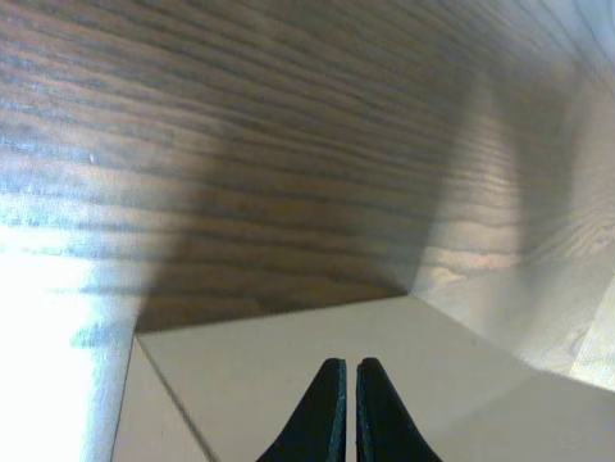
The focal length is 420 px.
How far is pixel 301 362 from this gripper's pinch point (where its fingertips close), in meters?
0.085

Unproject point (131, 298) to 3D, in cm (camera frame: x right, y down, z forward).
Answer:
(-6.7, 2.6, 16.8)

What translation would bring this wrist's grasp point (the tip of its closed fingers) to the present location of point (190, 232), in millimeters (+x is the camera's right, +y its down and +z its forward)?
(-55, -33, 78)

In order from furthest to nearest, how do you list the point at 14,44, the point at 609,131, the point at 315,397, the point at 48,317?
the point at 609,131
the point at 48,317
the point at 14,44
the point at 315,397

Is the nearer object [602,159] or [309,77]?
[309,77]

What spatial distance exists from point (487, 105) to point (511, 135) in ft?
0.177

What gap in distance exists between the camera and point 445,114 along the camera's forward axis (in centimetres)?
24.9

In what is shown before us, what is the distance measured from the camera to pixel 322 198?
0.692 feet

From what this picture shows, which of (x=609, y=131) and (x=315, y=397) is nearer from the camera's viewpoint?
(x=315, y=397)

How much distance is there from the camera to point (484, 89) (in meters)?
0.266

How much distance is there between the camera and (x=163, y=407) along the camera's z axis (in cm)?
14.1

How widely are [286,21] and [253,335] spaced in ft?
0.439

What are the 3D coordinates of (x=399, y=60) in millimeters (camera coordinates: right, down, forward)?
(47, -87, 208)

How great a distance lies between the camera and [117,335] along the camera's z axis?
0.170 m

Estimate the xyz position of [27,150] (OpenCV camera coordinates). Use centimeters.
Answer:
(-8.1, -2.3, 13.0)

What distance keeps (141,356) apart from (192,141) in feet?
0.272

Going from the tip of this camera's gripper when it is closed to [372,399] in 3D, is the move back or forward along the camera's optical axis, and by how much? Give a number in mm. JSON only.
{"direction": "back", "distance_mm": 25}

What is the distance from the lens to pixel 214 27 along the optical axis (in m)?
0.148

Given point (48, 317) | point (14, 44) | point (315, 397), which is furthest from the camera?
point (48, 317)

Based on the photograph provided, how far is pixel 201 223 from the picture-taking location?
17.4cm

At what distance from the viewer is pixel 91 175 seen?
14.3cm

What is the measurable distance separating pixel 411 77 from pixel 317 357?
15.1cm

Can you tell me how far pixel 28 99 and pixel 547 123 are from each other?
37.1cm

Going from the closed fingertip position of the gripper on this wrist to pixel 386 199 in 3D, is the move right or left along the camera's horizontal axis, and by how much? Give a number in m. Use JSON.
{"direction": "right", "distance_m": 0.038}

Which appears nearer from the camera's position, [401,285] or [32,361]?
[32,361]

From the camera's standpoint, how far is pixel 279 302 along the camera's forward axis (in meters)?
0.219

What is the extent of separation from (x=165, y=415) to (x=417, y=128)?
7.43 inches
